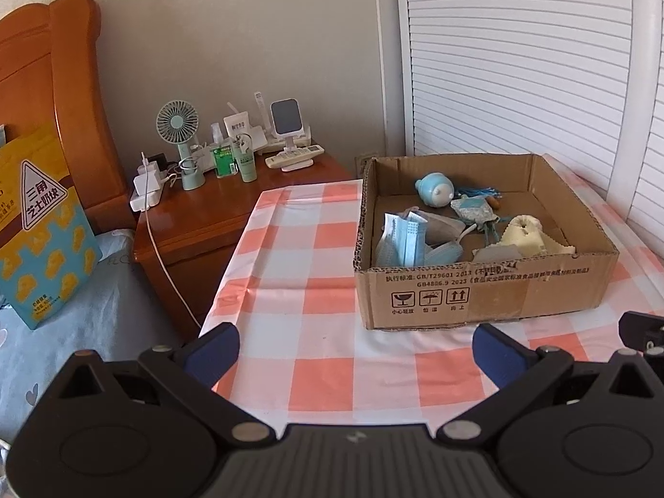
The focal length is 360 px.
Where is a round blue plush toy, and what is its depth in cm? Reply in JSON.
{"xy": [436, 190], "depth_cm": 45.9}
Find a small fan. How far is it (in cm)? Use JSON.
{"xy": [176, 118], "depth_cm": 71.0}
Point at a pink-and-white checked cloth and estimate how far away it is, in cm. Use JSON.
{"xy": [310, 364], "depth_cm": 32.0}
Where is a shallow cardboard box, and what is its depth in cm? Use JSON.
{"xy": [462, 292], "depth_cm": 30.5}
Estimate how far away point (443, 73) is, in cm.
86.4
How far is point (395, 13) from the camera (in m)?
0.917
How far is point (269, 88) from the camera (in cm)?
93.2
